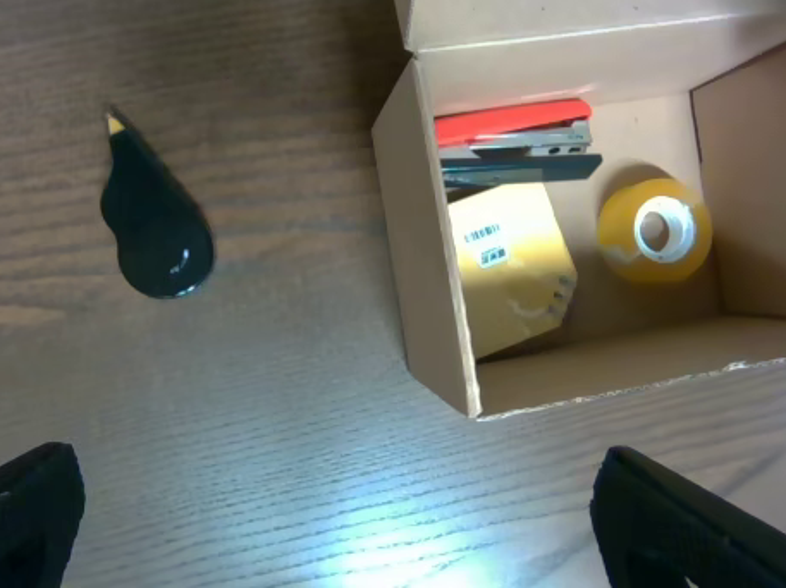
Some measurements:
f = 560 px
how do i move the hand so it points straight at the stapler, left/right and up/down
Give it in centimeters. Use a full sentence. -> The end effector points straight at the stapler after shifting 9.3 cm right and 1.4 cm up.
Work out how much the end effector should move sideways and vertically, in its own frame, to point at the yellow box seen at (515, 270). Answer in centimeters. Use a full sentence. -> In the gripper frame, pointing the fingers straight at the yellow box seen at (515, 270) calls for a shift of 9.5 cm right and 5.1 cm down.
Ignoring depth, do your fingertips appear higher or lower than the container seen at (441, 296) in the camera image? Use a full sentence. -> The fingertips are lower in the camera image.
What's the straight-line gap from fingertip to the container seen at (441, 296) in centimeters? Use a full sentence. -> The gap between the jaw tips and the container is about 12.9 cm.
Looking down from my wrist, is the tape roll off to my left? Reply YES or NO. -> NO.
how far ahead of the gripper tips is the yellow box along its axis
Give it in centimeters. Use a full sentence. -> For the fingertips to be even with the yellow box, the arm must advance 19.2 cm.
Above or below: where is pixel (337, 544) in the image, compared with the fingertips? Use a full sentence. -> Pixel (337, 544) appears below the fingertips in the image.
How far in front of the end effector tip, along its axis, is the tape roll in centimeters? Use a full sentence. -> For the fingertips to be even with the tape roll, the arm must advance 21.3 cm.
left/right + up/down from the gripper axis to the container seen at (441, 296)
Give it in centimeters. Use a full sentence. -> In the tool frame, pointing the fingers straight at the container seen at (441, 296) calls for a shift of 4.2 cm right and 2.8 cm down.
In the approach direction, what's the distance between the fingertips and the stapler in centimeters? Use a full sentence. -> Moving straight along its axis, the tool tip reaches the level of the stapler after 21.7 cm.
